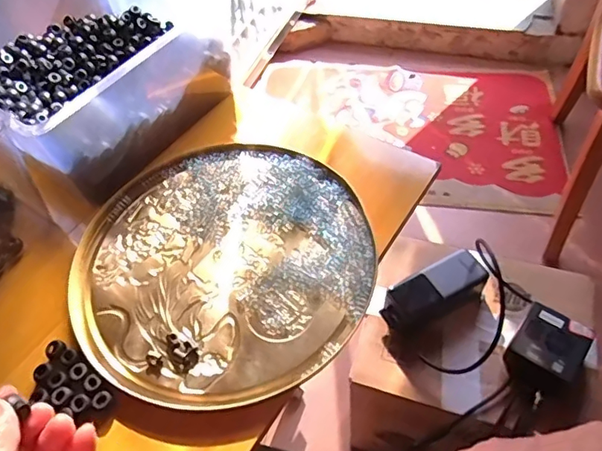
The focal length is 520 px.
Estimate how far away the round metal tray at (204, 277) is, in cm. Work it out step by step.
Opposite edges: (68, 275), (377, 275)
True size ≈ 30.8 cm
Size in pixels = 377 - 68 = 309 px
Depth = focal length × true size / size in pixels = 520 × 30.8 / 309 = 51.8 cm
